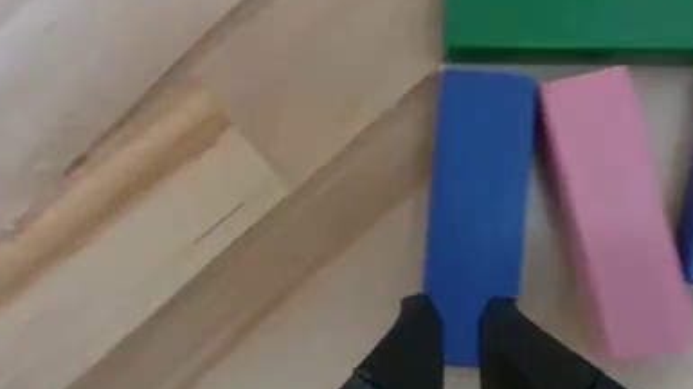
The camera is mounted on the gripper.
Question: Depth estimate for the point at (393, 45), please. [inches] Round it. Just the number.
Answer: 6

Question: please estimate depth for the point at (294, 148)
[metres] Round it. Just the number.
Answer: 0.16

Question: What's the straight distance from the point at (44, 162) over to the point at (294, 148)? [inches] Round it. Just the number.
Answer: 3

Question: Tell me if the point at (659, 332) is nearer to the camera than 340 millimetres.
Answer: yes

